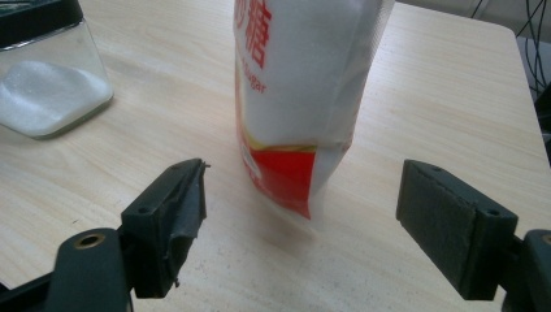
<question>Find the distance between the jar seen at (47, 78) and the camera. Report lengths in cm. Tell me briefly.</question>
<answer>18.6 centimetres, roughly.</answer>
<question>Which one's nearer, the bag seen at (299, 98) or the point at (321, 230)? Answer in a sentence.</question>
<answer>The bag seen at (299, 98) is closer.</answer>
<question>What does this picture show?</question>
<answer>A gripper with two dark jaws is open in front of a white and red bag on a light wooden table.</answer>
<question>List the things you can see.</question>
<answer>A white and red bag, a clear jar with a dark lid, a wooden table, two gripper jaws and some dark cables.</answer>
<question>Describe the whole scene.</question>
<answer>A white bag with red printing stands on a light wood-grain table, between two dark gripper jaws. To the left is a clear jar with a dark lid, holding a white substance. Some dark cables are visible past the table's edge at the upper right.</answer>
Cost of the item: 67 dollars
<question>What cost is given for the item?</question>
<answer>67 dollars</answer>
